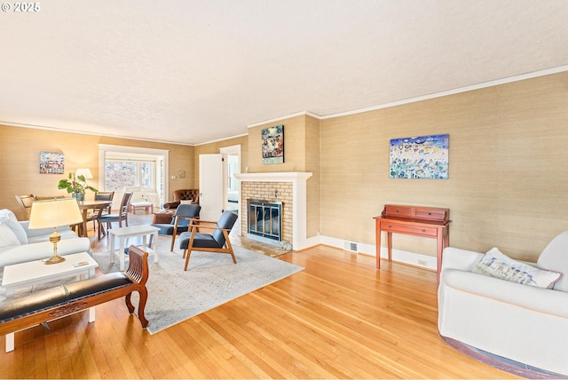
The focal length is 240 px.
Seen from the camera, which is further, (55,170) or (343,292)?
(55,170)

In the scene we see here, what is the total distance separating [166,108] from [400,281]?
4.61 metres

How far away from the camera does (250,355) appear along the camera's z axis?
1.84 m

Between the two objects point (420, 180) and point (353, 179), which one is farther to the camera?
point (353, 179)

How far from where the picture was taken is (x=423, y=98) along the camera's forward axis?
3.61m

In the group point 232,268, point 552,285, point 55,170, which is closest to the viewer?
point 552,285

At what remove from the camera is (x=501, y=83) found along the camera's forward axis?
9.92 ft

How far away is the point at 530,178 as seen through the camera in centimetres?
289

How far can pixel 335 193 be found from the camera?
470 cm

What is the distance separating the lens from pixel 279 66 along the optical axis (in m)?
2.68

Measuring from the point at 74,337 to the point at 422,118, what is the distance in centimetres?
474

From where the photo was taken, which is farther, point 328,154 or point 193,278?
point 328,154

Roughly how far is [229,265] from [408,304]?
2433mm

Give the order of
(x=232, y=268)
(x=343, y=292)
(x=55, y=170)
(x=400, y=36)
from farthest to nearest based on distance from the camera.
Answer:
1. (x=55, y=170)
2. (x=232, y=268)
3. (x=343, y=292)
4. (x=400, y=36)

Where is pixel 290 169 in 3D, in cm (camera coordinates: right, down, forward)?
(13, -40, 472)

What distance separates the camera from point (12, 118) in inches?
196

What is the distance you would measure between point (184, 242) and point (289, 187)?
2.03m

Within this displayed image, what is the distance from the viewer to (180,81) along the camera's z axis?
310 centimetres

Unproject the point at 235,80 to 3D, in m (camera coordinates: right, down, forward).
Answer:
(-0.61, -1.38, 3.06)

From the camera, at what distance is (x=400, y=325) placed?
223cm

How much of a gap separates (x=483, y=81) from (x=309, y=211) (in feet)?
10.4

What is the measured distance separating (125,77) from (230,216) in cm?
226

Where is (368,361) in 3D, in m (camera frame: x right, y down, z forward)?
(0.62, 1.26, 1.79)
